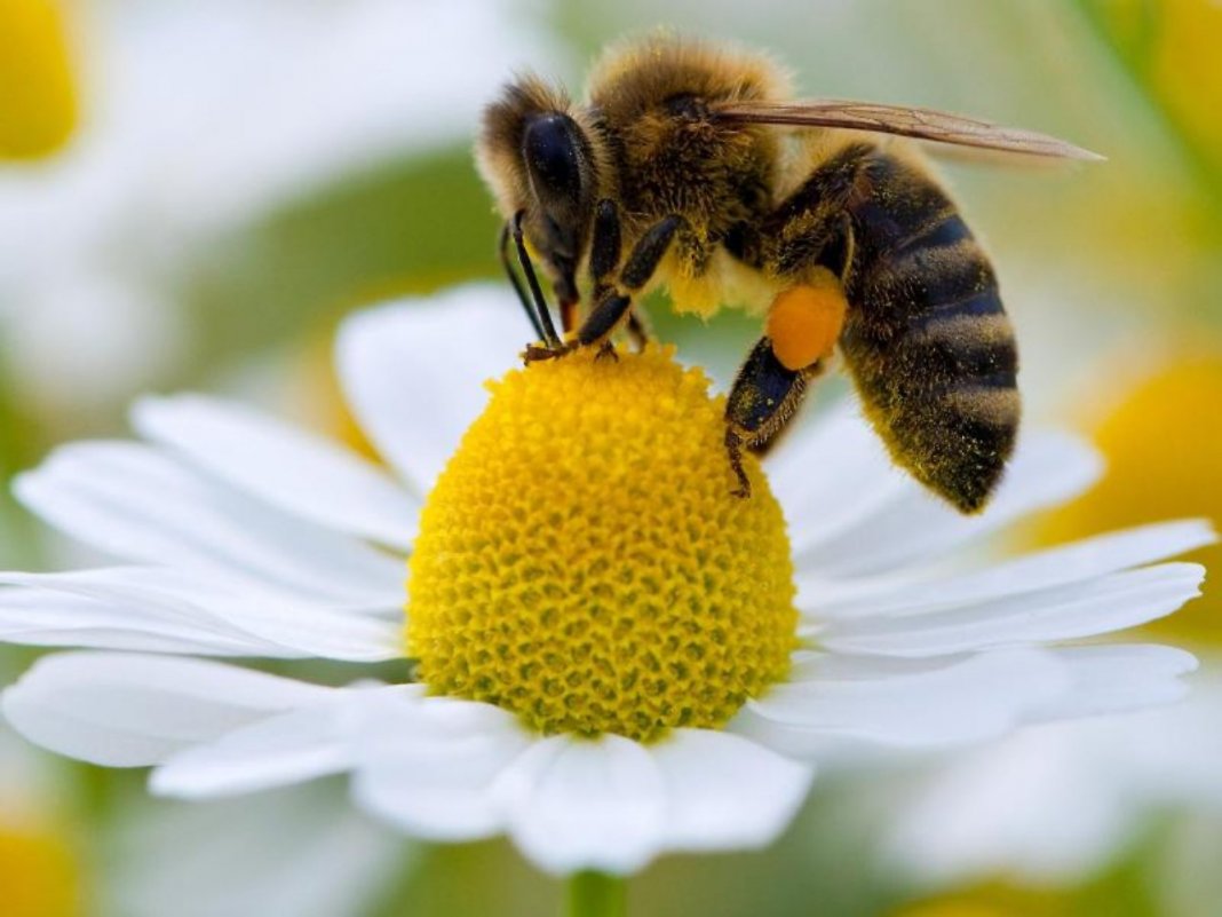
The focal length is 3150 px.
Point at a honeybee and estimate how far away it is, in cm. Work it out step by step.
Position in the image: (770, 240)
Edges: (491, 104), (1014, 373)
Size in pixels = sqrt((1014 - 491)^2 + (373 - 104)^2) = 588 px
Real size ≈ 1.1 cm
Depth = focal length * real size / size in pixels = 3150 * 1.1 / 588 = 5.9 cm
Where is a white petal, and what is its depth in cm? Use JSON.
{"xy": [1023, 615], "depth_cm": 5.7}
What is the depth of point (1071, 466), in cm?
6.5
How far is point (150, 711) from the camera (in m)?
0.053
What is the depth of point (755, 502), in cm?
5.8
